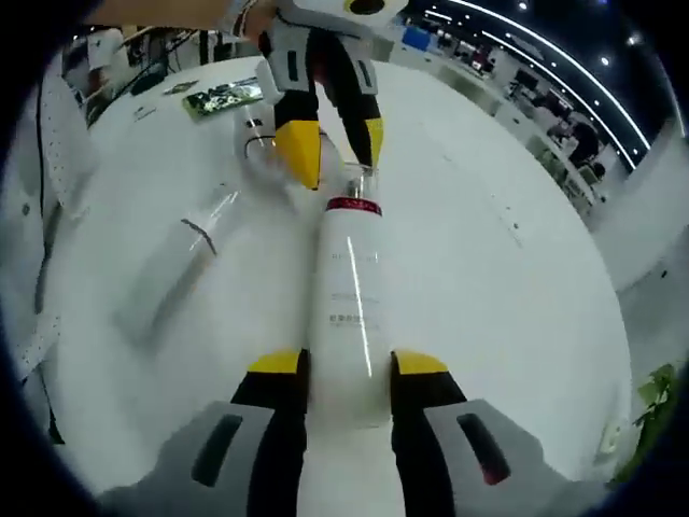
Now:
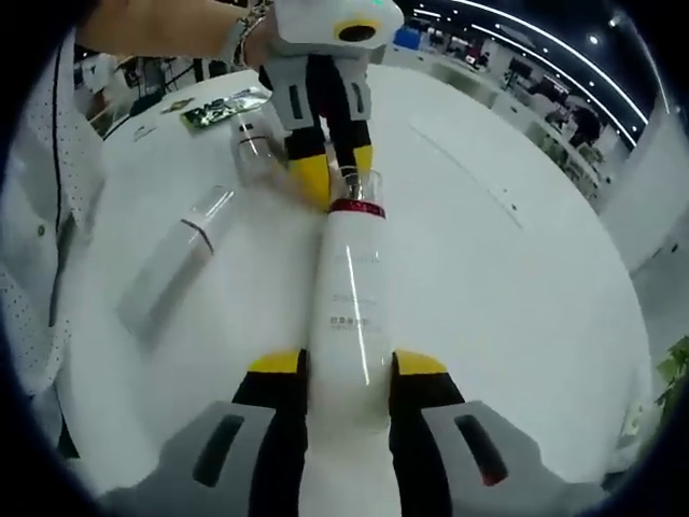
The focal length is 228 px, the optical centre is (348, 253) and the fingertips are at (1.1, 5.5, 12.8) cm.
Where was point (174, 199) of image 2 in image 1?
[175, 195]
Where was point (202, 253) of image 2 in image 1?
[205, 257]
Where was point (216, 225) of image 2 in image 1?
[220, 227]
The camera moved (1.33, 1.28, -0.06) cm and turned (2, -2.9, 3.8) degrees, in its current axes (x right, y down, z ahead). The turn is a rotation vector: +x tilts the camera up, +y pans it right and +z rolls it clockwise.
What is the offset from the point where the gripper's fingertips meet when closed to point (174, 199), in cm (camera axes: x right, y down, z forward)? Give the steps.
In image 1: (175, 195)
Lens distortion: large, but it mostly cancels out here
Without the rotation = (175, 195) rotated by (-2, 2.9, -3.8) degrees = (191, 216)
Parallax in x = 191 − 174 = 17 px
Pixels from centre = 191 − 348 = -157 px
Depth = (focal length × move right − pixels from centre × move ahead) ÷ parallax = (228 × 1.33 − (-157) × (-0.06)) ÷ 17 = (303.24 − 9.42) ÷ 17 = 293.82 ÷ 17 = 17.3 cm
Right of the camera ≈ -17.2 cm
Down from the camera ≈ -5.4 cm
From the fingertips = (right, down, depth) − fingertips = (-17.2, -5.4, 17.3) − (1.1, 5.5, 12.8) = (-18.3, -10.9, 4.5) cm
If I closed now, would that point be between the fingertips? no
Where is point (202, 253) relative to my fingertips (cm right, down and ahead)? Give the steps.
In image 1: (205, 257)
Lens distortion: large, but it mostly cancels out here
Without the rotation = (205, 257) rotated by (-2, 2.9, -3.8) degrees = (221, 274)
Parallax in y = 274 − 253 = 21 px
Pixels from centre = 274 − 253 = 21 px
Depth = (focal length × move down − pixels from centre × move ahead) ÷ parallax = (228 × 1.28 − 21 × (-0.06)) ÷ 21 = (291.84 − (-1.26)) ÷ 21 = 293.1 ÷ 21 = 14.0 cm
Right of the camera ≈ -10.5 cm
Down from the camera ≈ 0.0 cm
From the fingertips = (right, down, depth) − fingertips = (-10.5, 0.0, 14.0) − (1.1, 5.5, 12.8) = (-11.6, -5.5, 1.2) cm
If I closed now, would that point be between the fingertips? no
